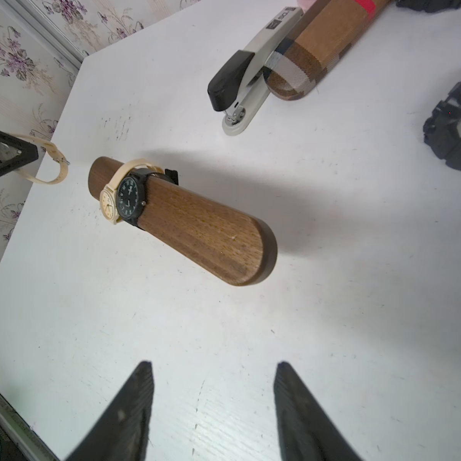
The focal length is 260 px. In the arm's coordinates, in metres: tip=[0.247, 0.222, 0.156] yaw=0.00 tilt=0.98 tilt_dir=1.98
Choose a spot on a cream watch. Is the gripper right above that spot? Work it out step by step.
Cream watch: at (108, 202)
Spot straight below the gripper: (303, 361)
Offset right in the picture ≈ -0.163 m
Offset up in the picture ≈ 0.141 m
Picture right, in the arm's axes = (cos(yaw), sin(yaw)) = (cos(0.00), sin(0.00)) = (1.000, 0.000)
Picture up, in the arm's axes = (-sin(yaw), cos(yaw)) = (0.000, 1.000)
Move = offset right × picture right + offset up × picture up = -0.163 × (1.000, 0.000) + 0.141 × (0.000, 1.000) = (-0.163, 0.141) m
New position = tip + move = (0.247, 0.222) + (-0.163, 0.141) = (0.084, 0.363) m
Length of the move = √((-0.163)² + 0.141²) = 0.216 m
Lined up (within 0.02 m)? 0.216 ≥ 0.02, so no
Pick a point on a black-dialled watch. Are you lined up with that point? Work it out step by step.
Black-dialled watch: at (131, 196)
Spot straight below the gripper: (303, 361)
Offset right in the picture ≈ -0.125 m
Offset up in the picture ≈ 0.136 m
Picture right, in the arm's axes = (cos(yaw), sin(yaw)) = (cos(0.00), sin(0.00)) = (1.000, 0.000)
Picture up, in the arm's axes = (-sin(yaw), cos(yaw)) = (0.000, 1.000)
Move = offset right × picture right + offset up × picture up = -0.125 × (1.000, 0.000) + 0.136 × (0.000, 1.000) = (-0.125, 0.136) m
New position = tip + move = (0.247, 0.222) + (-0.125, 0.136) = (0.122, 0.358) m
Length of the move = √((-0.125)² + 0.136²) = 0.185 m
Lined up (within 0.02 m)? 0.185 ≥ 0.02, so no
